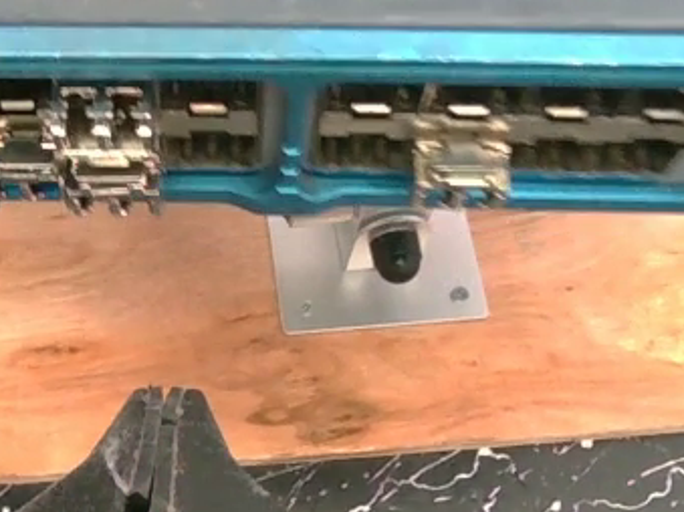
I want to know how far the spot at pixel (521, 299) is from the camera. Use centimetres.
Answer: Looks like 44.3 cm.
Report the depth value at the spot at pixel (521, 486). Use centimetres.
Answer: Maybe 41.3 cm.
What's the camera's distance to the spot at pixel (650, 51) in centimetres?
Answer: 11.6 cm, roughly.
